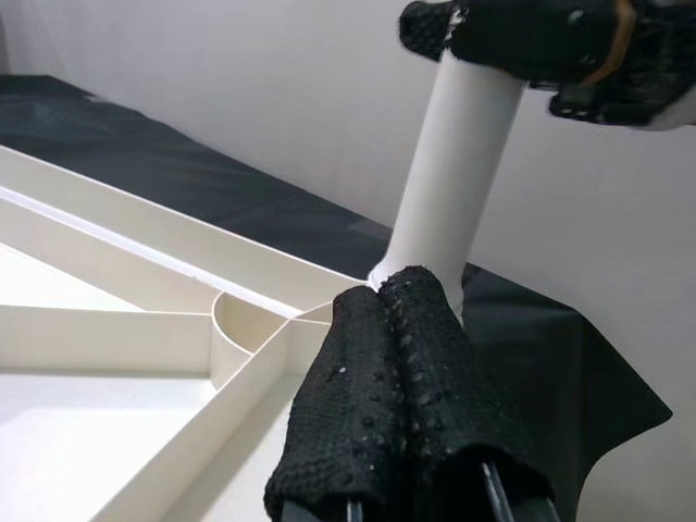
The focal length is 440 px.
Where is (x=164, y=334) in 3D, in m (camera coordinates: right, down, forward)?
(-0.097, 0.039, 0.232)

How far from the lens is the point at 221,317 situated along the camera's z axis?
0.24 metres

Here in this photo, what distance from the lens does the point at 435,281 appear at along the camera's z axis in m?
0.09

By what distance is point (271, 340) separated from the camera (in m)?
0.21

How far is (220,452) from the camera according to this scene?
194mm

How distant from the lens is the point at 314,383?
0.06 metres

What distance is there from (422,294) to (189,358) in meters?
0.19

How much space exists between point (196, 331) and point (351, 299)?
17.0 centimetres

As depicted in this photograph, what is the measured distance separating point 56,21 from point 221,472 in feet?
3.23

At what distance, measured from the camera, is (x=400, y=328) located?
0.07 m

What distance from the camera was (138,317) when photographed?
22.7 centimetres

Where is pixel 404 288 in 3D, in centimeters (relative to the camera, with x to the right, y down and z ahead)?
(1.0, 0.6, 8.7)

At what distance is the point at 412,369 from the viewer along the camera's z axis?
0.208 feet

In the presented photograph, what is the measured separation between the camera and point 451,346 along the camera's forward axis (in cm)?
6.6

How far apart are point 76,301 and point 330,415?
0.860 feet

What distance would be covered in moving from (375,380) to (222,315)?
0.20 meters

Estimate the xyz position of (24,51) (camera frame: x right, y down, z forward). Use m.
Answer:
(-0.615, -0.392, 0.840)
